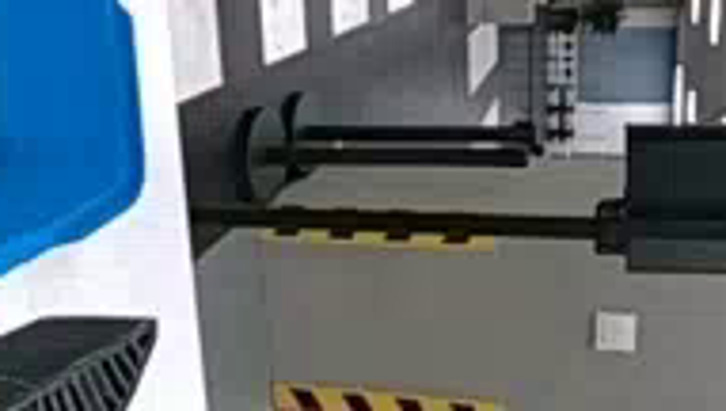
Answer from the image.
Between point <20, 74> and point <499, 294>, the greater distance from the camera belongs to point <499, 294>.
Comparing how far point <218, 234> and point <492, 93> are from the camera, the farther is point <492, 93>.
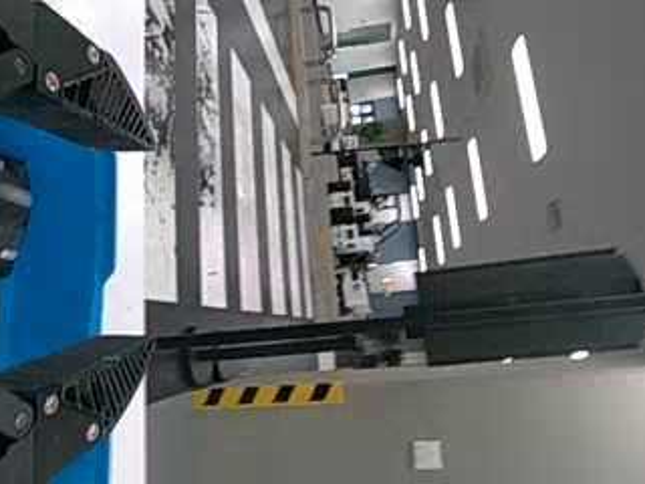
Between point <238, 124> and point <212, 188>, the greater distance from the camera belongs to point <238, 124>.
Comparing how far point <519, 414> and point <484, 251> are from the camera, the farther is point <484, 251>.
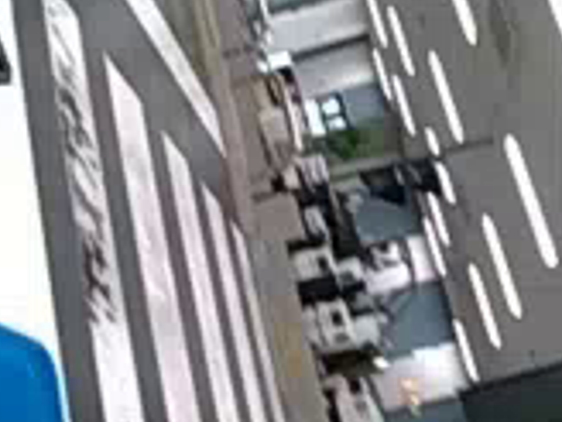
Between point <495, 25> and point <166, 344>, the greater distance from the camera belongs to point <495, 25>.
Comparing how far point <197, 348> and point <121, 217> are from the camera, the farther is point <197, 348>.
